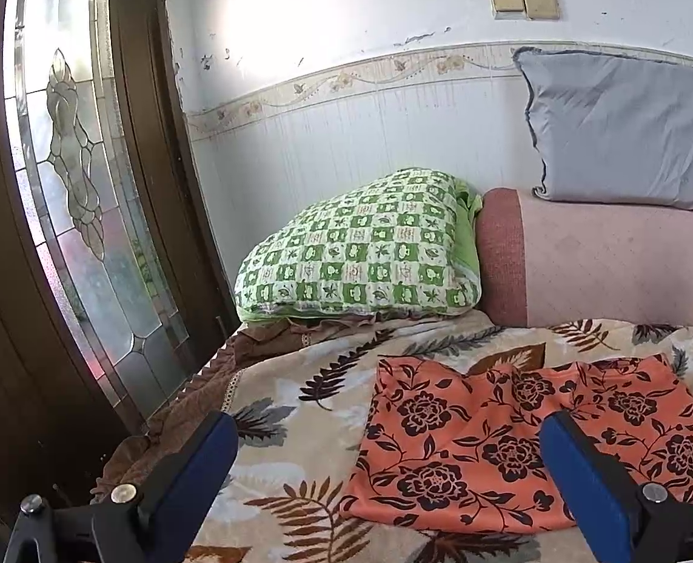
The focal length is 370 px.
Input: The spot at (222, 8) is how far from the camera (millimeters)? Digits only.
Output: 940
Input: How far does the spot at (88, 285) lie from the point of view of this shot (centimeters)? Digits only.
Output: 80.1
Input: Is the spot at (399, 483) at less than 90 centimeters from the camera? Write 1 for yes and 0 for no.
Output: 1
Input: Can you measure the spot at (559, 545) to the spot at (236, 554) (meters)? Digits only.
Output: 0.361
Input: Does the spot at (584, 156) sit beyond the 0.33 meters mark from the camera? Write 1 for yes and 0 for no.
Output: 1
